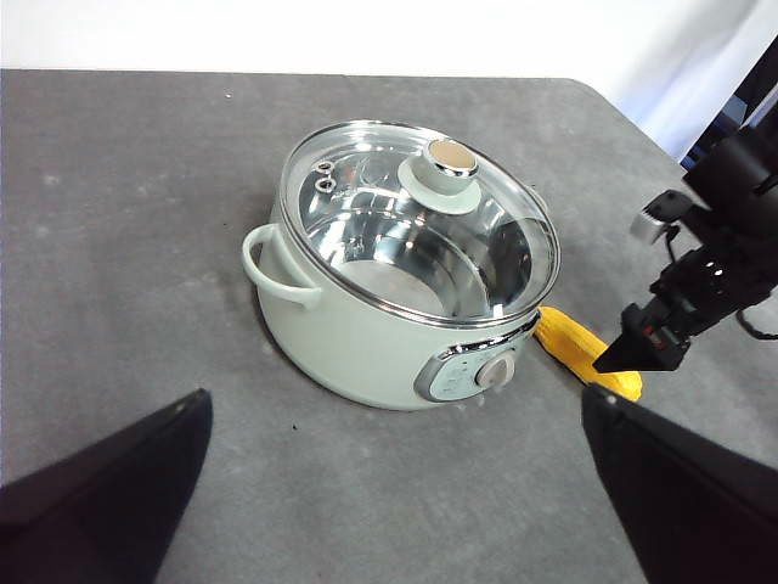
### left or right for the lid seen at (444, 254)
right

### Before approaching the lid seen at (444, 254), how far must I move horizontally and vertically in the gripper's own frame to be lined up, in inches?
right: 1.9 and down: 3.6

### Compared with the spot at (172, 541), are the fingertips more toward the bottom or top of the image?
top

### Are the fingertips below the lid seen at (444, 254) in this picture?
yes

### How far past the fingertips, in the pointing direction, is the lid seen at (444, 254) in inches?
17.0

